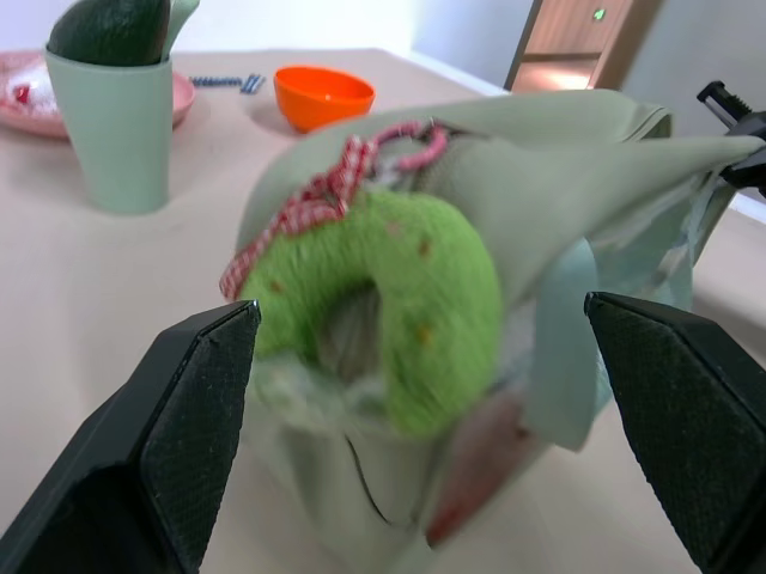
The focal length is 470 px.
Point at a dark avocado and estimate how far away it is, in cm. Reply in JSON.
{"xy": [104, 32], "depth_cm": 26.5}
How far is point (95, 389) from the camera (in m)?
0.225
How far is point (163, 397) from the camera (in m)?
0.064
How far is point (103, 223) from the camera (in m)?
0.324
